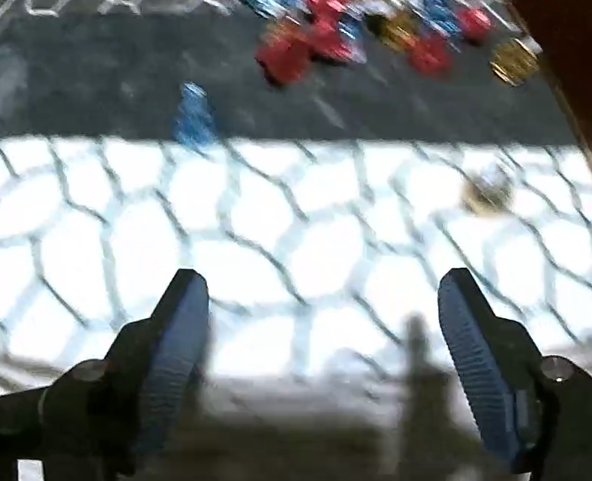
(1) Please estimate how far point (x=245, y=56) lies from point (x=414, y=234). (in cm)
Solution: roughly 11.7 centimetres
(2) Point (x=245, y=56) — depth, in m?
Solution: I'd estimate 0.209 metres.
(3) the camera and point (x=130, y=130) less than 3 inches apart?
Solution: nope
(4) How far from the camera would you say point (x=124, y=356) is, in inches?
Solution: Roughly 3.4 inches.
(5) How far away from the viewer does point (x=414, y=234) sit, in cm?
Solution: Depth: 16.8 centimetres.
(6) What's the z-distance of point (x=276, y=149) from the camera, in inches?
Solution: Somewhere near 7.2 inches.
